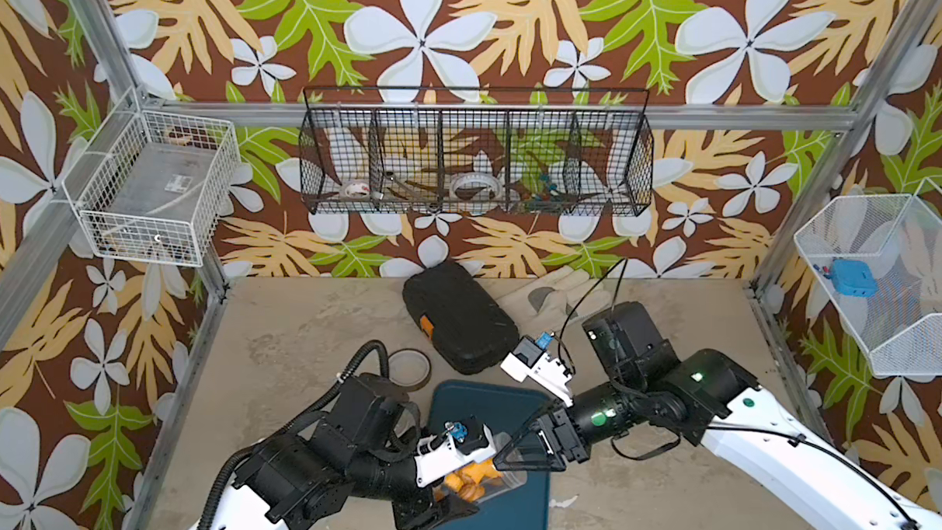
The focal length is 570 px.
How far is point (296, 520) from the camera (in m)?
0.48
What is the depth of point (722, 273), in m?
1.26
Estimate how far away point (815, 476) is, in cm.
46.5
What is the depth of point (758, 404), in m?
0.51
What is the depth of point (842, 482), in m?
0.46
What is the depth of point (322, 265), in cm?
124.8
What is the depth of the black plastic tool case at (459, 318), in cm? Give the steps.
Physical span ~ 17.3 cm
Edges: (426, 344), (492, 291)
Apparent span = sqrt((492 - 426)**2 + (344 - 291)**2) = 85 px
Depth = focal length * physical span / apparent span = 570 * 17.3 / 85 = 116.0 cm
